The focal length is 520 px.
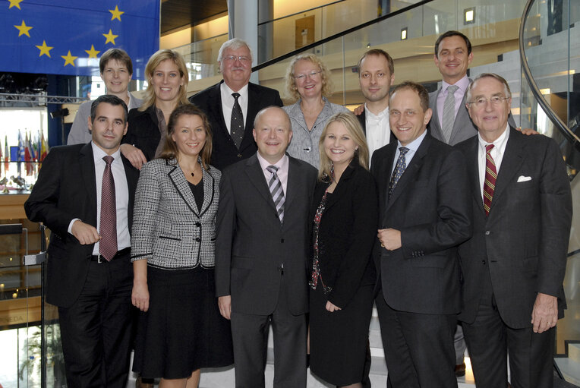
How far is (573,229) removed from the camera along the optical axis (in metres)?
3.27

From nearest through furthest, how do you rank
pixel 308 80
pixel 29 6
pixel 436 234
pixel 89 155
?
pixel 436 234 < pixel 89 155 < pixel 308 80 < pixel 29 6

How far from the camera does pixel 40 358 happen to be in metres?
3.42

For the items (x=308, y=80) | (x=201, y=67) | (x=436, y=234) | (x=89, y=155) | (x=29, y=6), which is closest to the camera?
(x=436, y=234)

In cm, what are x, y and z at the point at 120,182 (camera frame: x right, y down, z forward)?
(-95, -6, 292)

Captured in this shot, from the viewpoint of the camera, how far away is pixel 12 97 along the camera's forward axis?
14.7m

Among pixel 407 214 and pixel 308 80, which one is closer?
pixel 407 214

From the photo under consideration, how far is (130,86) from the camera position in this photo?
36.9 ft

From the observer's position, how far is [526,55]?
4359mm

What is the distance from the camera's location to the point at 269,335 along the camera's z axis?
3.75 meters

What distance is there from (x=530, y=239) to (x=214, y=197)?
1619mm

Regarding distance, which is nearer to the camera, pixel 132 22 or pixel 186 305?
pixel 186 305

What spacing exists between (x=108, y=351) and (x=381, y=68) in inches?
94.2

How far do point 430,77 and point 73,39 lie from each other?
400 cm

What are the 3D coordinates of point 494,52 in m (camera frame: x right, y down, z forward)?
(2.58, -1.78, 6.56)

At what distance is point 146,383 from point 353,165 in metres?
1.95

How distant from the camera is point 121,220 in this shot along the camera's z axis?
2.89 metres

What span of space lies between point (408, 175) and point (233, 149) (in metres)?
1.41

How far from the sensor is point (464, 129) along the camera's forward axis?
3.40 meters

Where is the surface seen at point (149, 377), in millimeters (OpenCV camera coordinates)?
(-735, 964, 2729)

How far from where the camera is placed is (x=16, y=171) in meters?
10.6

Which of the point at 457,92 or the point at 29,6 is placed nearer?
the point at 457,92

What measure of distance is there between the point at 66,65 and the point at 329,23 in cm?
566
